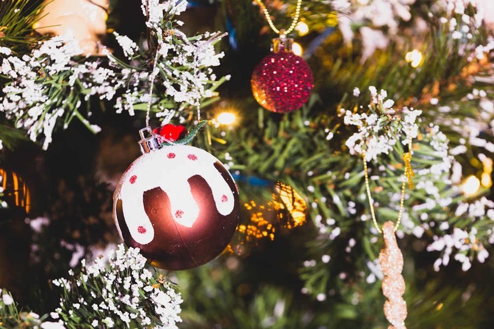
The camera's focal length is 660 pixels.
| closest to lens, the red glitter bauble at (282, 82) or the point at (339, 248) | the red glitter bauble at (282, 82) |
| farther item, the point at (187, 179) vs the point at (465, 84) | the point at (465, 84) |
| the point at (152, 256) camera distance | 0.406 metres |
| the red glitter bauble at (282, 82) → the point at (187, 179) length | 0.103 metres |
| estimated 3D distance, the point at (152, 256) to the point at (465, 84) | 0.286 metres |
